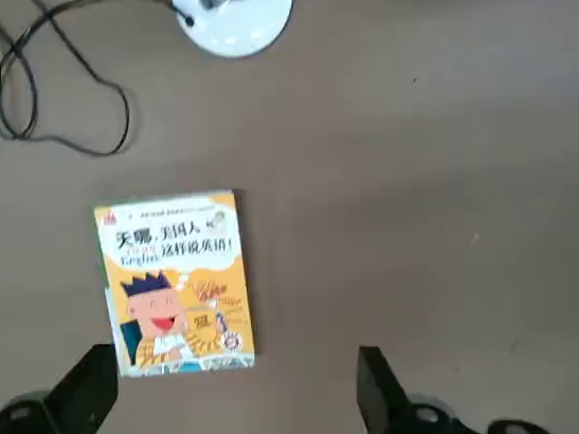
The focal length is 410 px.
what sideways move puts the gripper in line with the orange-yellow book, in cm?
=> Left 11.3 cm.
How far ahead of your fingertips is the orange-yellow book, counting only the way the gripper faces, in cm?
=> 36.3 cm.
